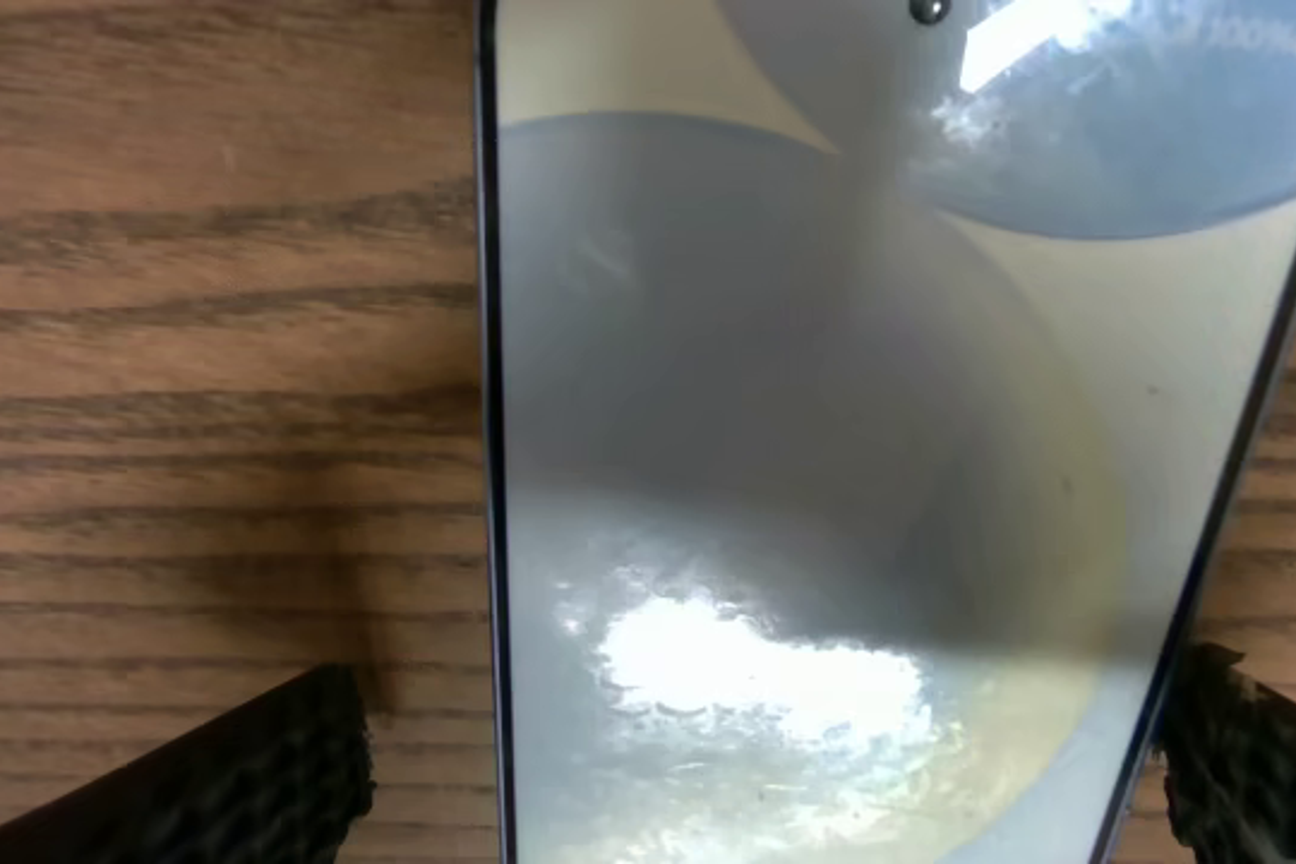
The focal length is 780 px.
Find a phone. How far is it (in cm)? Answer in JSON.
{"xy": [903, 238], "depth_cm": 7.3}
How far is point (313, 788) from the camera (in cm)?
8.4
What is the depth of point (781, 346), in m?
0.077
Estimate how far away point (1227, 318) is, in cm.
7.7
